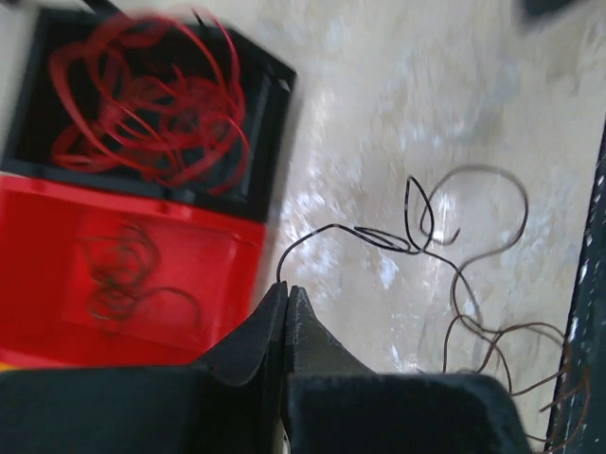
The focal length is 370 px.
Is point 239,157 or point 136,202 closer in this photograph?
point 136,202

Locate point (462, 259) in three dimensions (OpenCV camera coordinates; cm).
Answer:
(12.0, 2.3, 28.8)

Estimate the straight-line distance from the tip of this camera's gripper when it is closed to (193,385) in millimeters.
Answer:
115

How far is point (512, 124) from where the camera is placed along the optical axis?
29.2 cm

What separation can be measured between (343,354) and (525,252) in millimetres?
261

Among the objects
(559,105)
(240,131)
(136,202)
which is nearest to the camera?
(136,202)

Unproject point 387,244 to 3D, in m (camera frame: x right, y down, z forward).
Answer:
(0.062, 0.011, 0.293)

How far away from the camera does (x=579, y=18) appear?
0.294 metres

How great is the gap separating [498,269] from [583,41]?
196mm

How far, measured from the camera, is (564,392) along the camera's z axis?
27.1 centimetres

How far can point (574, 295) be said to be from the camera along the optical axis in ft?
0.910

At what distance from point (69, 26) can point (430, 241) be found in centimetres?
30.7

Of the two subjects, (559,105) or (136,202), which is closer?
(136,202)

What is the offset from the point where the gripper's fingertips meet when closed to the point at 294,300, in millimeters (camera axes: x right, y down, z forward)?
(4, -2, -30)

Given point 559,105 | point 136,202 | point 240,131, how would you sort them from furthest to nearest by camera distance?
1. point 559,105
2. point 240,131
3. point 136,202

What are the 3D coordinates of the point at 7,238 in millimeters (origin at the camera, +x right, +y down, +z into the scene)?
(-206, 6, 249)

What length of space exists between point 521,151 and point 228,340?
29.0cm

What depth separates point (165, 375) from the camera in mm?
33

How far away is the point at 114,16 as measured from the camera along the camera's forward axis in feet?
0.813

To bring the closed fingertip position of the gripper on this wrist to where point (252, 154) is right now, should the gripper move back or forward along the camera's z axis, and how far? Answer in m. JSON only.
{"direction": "forward", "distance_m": 0.114}

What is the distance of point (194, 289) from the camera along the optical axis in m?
0.301

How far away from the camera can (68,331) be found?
29.0cm

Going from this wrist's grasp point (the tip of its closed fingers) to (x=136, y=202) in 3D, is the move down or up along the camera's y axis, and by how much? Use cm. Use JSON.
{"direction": "up", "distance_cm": 4.2}

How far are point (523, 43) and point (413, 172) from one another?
139 mm

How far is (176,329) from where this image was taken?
0.299 meters

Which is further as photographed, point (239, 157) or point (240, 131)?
point (239, 157)

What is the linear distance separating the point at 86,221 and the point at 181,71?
0.487 feet
